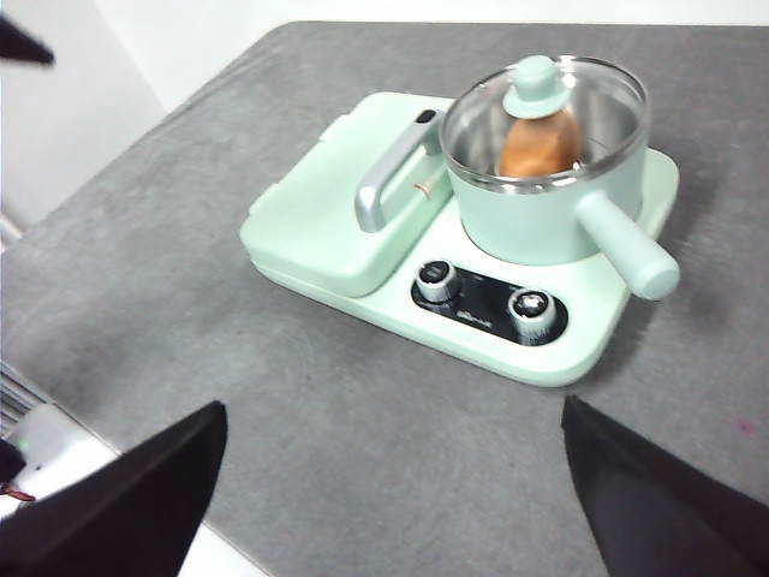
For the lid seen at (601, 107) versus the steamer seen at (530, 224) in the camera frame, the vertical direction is up.
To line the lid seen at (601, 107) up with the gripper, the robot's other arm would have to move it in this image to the left.
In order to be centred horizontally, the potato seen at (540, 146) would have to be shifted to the left.
